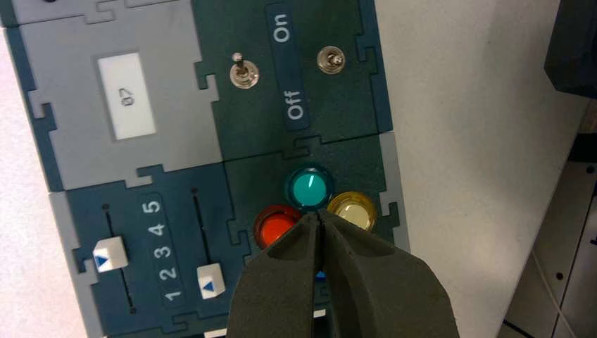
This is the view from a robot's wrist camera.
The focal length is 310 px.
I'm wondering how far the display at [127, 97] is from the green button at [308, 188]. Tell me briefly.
Looks like 121 mm.
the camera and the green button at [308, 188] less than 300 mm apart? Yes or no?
yes
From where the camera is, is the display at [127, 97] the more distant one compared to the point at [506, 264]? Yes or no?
no
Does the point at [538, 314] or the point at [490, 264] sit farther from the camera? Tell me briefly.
Farther: the point at [538, 314]
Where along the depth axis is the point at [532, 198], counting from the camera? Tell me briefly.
292 mm.
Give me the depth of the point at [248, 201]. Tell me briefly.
Roughly 191 mm.
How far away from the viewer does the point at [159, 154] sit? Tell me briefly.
185 mm.
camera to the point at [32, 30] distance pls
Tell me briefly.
Roughly 172 mm from the viewpoint.
